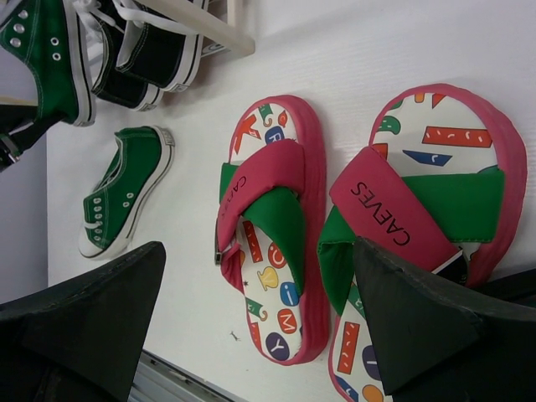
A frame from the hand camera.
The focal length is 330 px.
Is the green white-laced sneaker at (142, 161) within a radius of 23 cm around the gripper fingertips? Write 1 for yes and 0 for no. 0
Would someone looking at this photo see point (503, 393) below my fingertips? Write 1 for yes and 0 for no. 1
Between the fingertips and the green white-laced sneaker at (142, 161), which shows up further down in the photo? the fingertips
